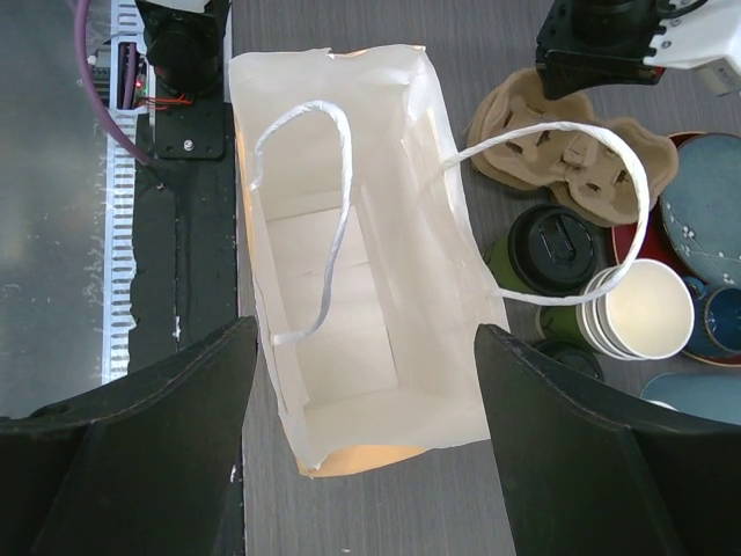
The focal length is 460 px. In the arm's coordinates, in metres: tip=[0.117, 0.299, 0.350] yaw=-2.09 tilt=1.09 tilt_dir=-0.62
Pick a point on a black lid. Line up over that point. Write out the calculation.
Black lid: pixel (551, 243)
Where the gripper would land: (307, 360)
Offset right in the image ≈ 0.212 m
Offset up in the image ≈ 0.104 m
Image right, in the arm's axes = (cos(yaw), sin(yaw)) = (cos(-2.09), sin(-2.09)) = (-0.496, -0.868)
Image up, in the arm's axes = (-sin(yaw), cos(yaw)) = (0.868, -0.496)
Move = offset right × image right + offset up × image up = 0.212 × (-0.496, -0.868) + 0.104 × (0.868, -0.496) = (-0.015, -0.236) m
Target = tip + move = (0.117, 0.299) + (-0.015, -0.236) = (0.102, 0.063) m
Distance to move = √((-0.015)² + (-0.236)²) = 0.236 m
Lined up already (within 0.02 m)? 0.236 ≥ 0.02, so no
